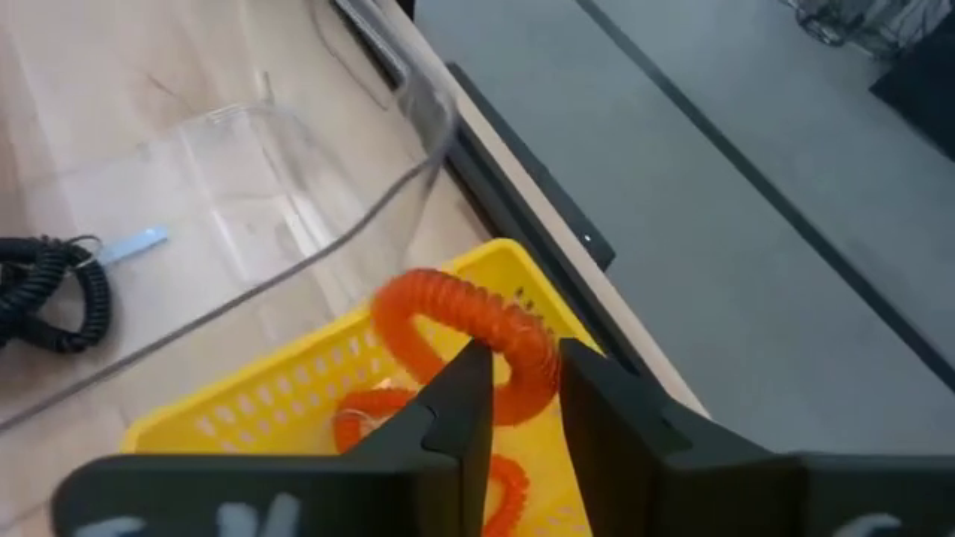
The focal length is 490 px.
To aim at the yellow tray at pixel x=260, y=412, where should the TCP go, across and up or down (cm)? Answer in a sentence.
I'd say 9.0 cm left and 5.3 cm down.
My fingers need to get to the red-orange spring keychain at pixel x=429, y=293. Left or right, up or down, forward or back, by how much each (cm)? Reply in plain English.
2.2 cm left, 1.3 cm up and 0.4 cm forward to reach the red-orange spring keychain at pixel x=429, y=293.
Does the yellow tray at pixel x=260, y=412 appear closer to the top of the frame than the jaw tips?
No.
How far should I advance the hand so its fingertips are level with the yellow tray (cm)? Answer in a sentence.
That'd be 4.9 cm.
